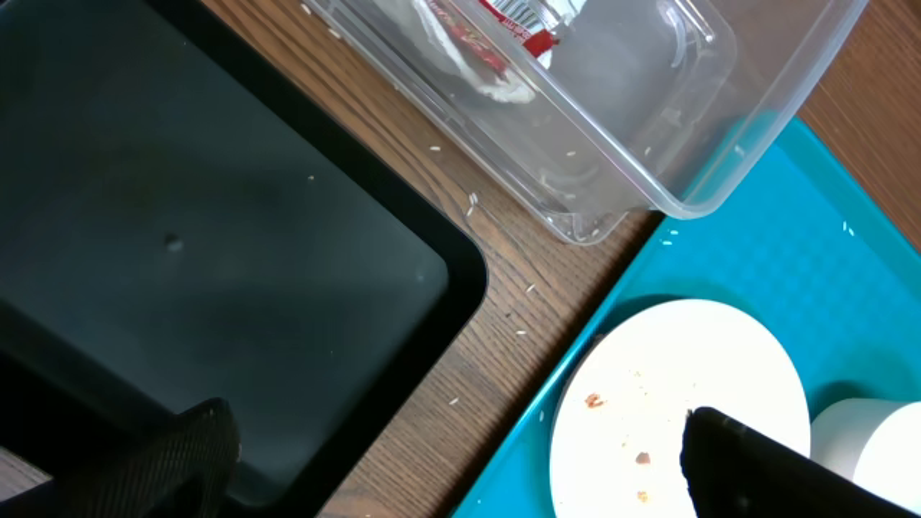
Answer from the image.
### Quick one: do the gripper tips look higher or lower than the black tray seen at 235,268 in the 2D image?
lower

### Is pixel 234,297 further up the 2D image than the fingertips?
yes

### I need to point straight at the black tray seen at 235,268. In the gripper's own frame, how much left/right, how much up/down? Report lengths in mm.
left by 116, down by 37

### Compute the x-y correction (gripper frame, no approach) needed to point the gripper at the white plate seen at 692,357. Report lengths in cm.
right by 14.9, down by 11.6

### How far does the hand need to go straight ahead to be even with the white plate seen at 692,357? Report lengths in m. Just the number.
0.171

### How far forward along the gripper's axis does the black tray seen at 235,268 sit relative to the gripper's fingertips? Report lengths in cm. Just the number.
14.2

